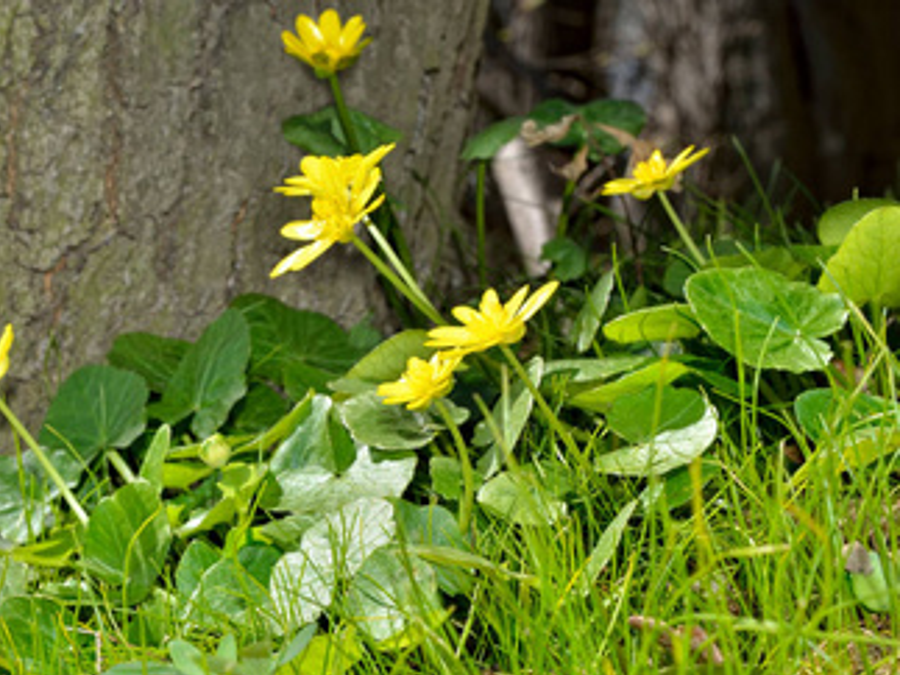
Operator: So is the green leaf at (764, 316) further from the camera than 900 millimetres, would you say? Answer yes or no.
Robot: no
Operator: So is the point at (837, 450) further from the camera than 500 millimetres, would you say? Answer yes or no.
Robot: no
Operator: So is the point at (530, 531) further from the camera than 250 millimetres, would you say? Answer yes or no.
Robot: yes
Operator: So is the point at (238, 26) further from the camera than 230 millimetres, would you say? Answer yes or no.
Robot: yes
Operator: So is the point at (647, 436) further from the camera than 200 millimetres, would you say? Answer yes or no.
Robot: yes
